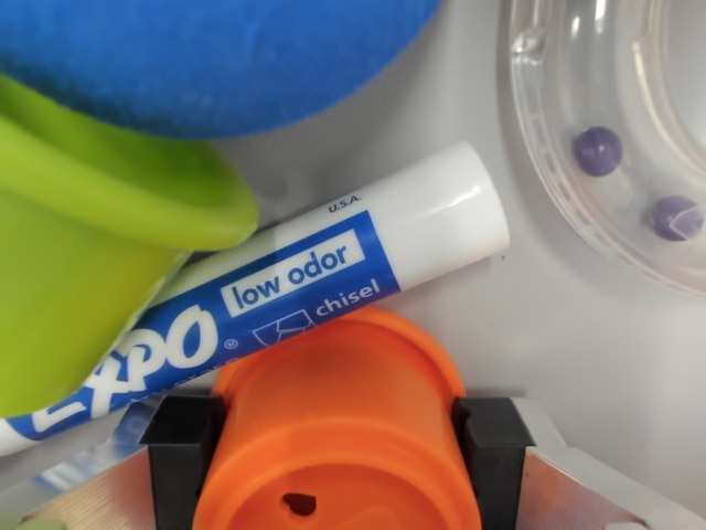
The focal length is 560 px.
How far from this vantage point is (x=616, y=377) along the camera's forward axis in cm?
10.8

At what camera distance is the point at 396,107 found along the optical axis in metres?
0.09

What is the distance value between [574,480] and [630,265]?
38 millimetres

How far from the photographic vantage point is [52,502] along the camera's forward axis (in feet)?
0.25

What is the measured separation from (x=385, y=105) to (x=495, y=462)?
0.201ft

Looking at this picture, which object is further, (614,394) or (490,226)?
(614,394)

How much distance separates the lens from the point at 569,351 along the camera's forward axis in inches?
4.20

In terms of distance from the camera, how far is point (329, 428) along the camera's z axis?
81 millimetres

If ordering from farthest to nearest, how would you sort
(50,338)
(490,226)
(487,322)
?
(487,322) > (490,226) > (50,338)

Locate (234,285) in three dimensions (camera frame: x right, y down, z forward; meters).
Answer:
(-0.019, 0.003, 0.084)

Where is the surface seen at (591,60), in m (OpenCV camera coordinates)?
(0.035, -0.032, 0.087)

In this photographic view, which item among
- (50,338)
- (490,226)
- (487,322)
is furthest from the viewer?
(487,322)

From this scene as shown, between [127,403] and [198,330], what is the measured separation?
0.02m

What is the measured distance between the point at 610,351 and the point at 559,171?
3.8cm

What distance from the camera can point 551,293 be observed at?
0.338ft

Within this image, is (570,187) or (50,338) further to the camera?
(570,187)

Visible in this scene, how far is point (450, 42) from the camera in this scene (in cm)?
9.0

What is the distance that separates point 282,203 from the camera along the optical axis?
96 mm

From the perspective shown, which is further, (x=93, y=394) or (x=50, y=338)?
(x=93, y=394)

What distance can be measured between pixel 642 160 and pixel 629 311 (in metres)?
0.03

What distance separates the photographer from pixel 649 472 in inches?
4.53

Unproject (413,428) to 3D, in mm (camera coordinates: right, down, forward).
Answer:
(8, 24, 85)

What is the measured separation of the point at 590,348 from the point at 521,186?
0.114ft
